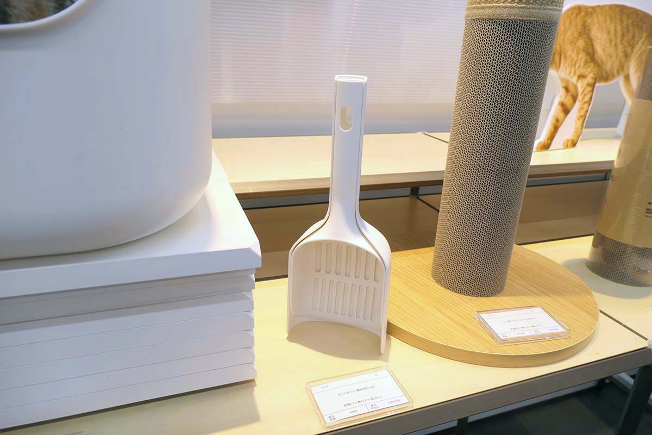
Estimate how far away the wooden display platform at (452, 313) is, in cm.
66.3
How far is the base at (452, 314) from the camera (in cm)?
66.3
